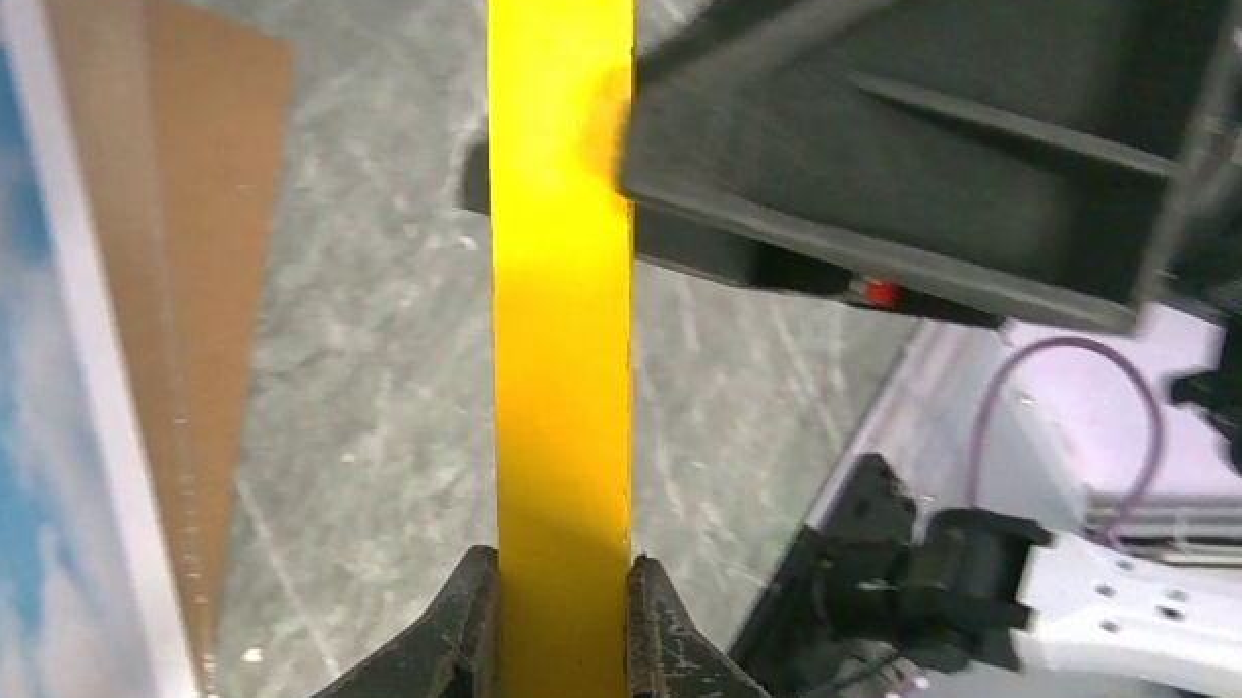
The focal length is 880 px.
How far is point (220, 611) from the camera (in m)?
0.379
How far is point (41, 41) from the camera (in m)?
0.347
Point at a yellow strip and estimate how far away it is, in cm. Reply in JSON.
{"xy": [558, 13], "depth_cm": 11.2}
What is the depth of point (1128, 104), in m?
0.131
